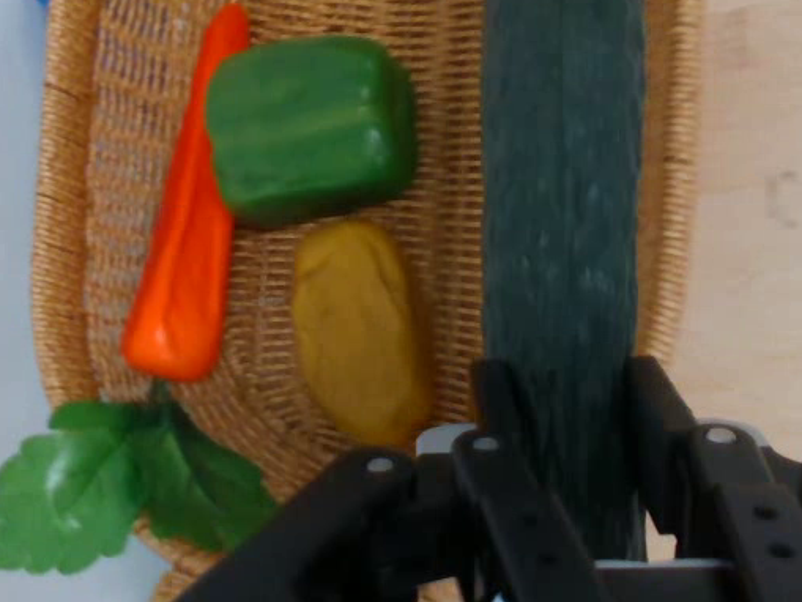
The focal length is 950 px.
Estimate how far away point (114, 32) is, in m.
0.418
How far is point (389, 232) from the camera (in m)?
0.414
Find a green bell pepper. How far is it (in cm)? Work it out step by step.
Location: (308, 115)
Opposite edges: (214, 146), (413, 108)
Span in pixels = sqrt((413 - 214)^2 + (146 - 108)^2) = 203 px
Actual span ≈ 8.2 cm
Depth = focal length * actual span / span in pixels = 950 * 8.2 / 203 = 38.4 cm
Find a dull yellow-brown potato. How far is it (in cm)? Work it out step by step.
Location: (360, 325)
Opposite edges: (299, 344), (423, 325)
Span in pixels = sqrt((423 - 299)^2 + (344 - 325)^2) = 125 px
Actual span ≈ 4.9 cm
Depth = focal length * actual span / span in pixels = 950 * 4.9 / 125 = 37.2 cm
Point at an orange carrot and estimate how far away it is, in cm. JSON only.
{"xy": [170, 341], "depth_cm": 38.4}
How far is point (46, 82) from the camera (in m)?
0.394
